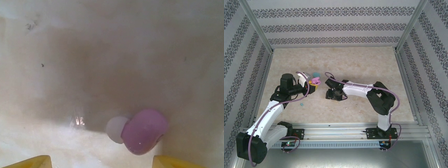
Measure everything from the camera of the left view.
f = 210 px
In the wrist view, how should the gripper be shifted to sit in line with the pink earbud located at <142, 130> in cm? 1.7cm to the right / 1.8cm up
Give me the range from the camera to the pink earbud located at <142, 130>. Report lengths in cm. 8.8cm
